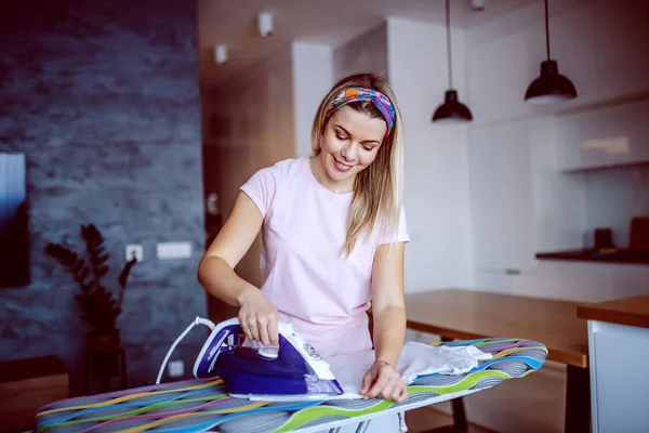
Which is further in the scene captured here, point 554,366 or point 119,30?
point 554,366

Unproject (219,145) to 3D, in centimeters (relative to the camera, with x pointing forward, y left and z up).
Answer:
(684, 128, 86)

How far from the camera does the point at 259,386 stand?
1.02 m

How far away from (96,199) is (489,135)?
9.88 ft

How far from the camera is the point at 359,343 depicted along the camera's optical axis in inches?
53.8

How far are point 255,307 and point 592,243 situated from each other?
3945mm

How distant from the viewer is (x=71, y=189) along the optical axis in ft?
10.4

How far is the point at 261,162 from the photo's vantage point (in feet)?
18.8

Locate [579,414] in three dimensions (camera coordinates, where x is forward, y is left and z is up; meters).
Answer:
(1.83, -0.83, -0.64)

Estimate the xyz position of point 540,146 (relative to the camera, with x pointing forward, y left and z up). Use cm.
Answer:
(418, -160, 52)

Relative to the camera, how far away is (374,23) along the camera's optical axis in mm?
4531

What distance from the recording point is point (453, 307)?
2.61 metres

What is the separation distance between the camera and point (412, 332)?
14.7ft

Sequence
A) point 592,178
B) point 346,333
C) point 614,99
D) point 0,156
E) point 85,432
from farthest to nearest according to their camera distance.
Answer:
1. point 592,178
2. point 614,99
3. point 0,156
4. point 346,333
5. point 85,432

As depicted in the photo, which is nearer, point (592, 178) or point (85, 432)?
point (85, 432)

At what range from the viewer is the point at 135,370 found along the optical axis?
10.9 feet

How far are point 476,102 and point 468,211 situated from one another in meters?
0.92

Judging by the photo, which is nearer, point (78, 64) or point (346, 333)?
point (346, 333)

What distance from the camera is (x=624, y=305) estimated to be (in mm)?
1735

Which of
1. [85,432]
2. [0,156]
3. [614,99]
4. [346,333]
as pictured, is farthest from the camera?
[614,99]

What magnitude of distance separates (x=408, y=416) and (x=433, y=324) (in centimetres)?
119

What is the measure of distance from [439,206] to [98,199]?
104 inches

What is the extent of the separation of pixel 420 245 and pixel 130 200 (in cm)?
230
